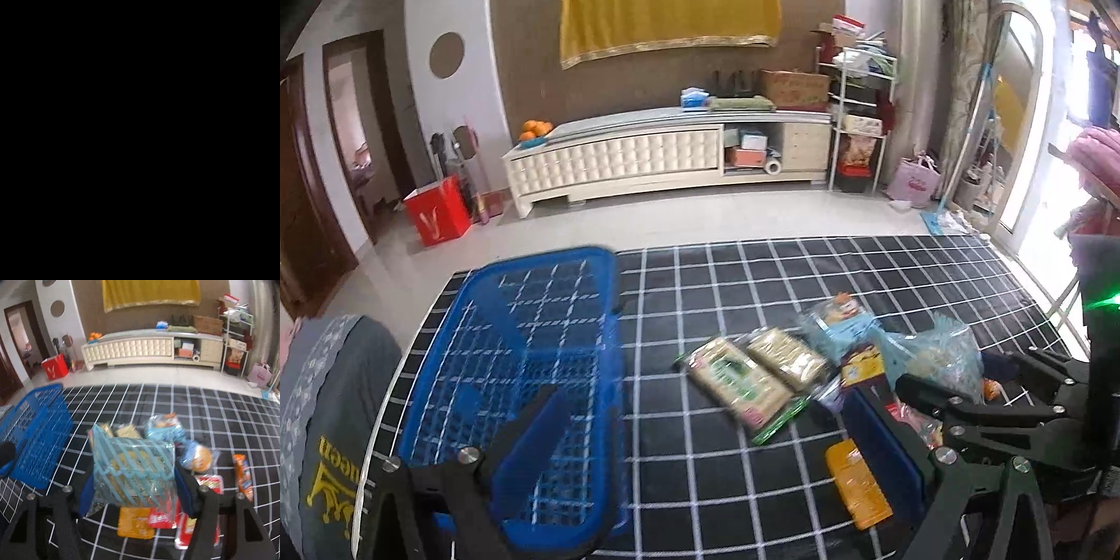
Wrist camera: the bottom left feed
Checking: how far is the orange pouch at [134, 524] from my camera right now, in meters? approximately 0.176 meters
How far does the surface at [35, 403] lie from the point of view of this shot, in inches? approximately 12.8 inches
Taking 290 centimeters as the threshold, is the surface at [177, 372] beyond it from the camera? no
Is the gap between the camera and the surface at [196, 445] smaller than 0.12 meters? no
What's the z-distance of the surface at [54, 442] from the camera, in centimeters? approximately 26.6 centimeters
